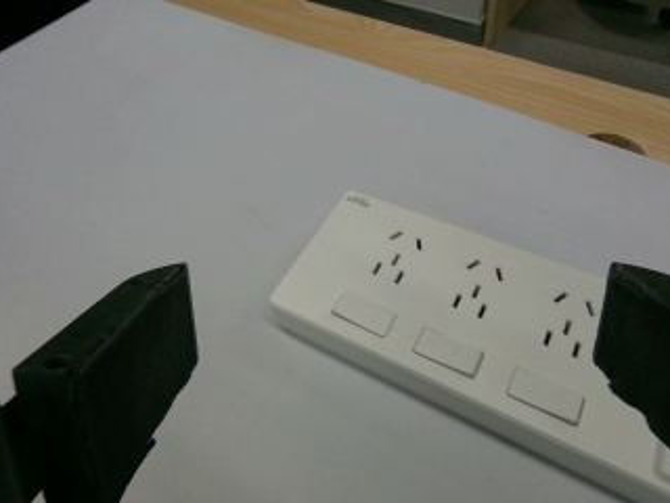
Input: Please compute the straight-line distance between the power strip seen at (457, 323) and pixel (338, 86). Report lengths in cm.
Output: approx. 23.9 cm
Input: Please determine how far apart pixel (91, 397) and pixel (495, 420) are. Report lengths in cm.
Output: approx. 17.6 cm
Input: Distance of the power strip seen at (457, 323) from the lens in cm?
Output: approx. 21.3 cm
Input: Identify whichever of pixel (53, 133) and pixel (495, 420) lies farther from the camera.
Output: pixel (53, 133)
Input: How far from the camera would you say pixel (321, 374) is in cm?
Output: approx. 23.3 cm
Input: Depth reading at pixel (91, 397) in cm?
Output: approx. 6.2 cm
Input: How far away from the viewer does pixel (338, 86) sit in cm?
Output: approx. 37.3 cm
